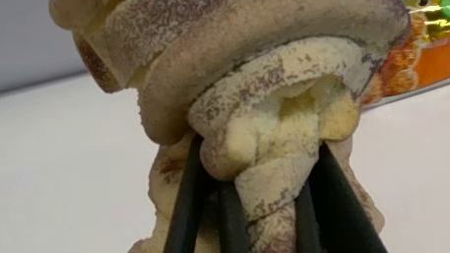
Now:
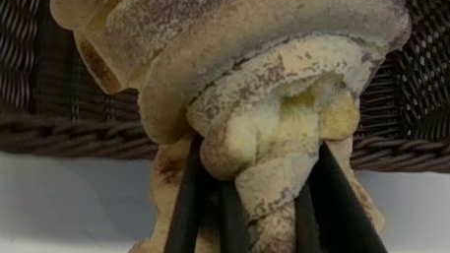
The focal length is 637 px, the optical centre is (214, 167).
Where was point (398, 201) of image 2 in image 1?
out of view
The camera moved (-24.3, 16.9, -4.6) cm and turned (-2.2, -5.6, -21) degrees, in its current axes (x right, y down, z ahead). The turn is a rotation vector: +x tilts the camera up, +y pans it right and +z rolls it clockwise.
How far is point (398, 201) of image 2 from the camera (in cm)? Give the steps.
Match in image 1: out of view, so can't triangulate
Depth ≈ 39.5 cm
